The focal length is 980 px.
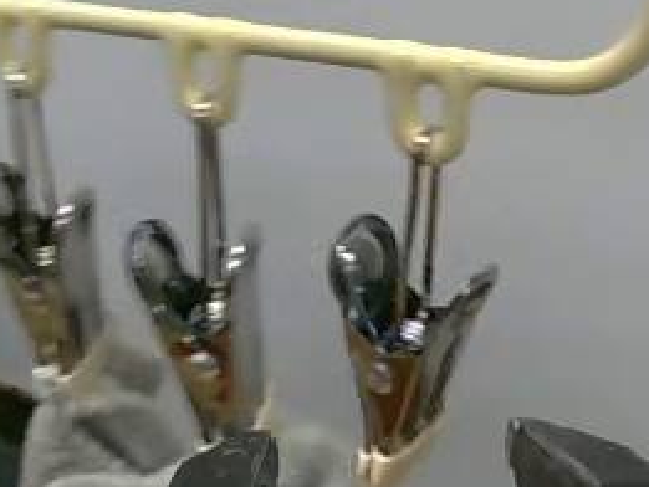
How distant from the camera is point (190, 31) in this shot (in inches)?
6.77

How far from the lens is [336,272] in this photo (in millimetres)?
175

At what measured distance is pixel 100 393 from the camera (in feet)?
0.69

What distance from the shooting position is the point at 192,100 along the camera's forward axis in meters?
0.18

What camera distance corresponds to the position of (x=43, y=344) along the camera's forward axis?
20.7 centimetres
